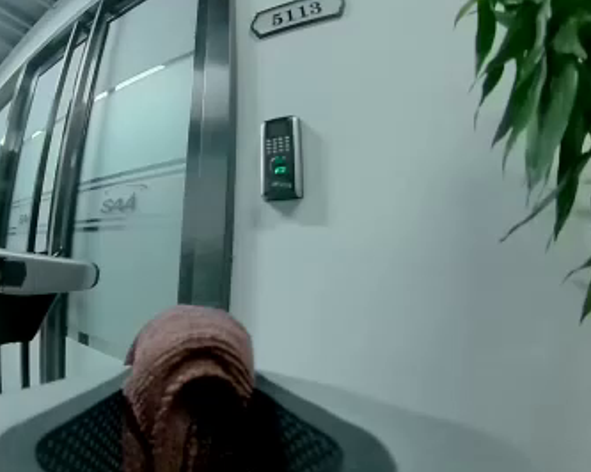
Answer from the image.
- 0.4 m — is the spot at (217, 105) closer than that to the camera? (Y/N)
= N
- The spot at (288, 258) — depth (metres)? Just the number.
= 0.573
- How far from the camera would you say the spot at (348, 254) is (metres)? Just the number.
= 0.548
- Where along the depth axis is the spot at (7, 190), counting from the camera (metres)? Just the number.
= 1.009
